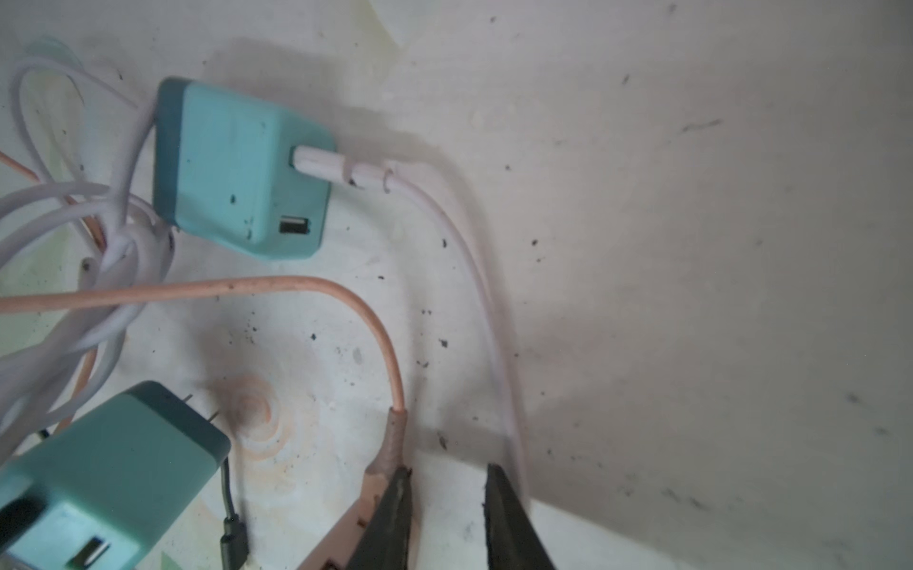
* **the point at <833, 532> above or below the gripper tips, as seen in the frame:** below
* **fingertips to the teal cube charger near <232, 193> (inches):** 4
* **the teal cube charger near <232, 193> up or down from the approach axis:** up
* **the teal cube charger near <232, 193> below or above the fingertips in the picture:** above
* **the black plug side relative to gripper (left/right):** left
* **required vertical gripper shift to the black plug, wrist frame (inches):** 3 down
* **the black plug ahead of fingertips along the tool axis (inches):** 1
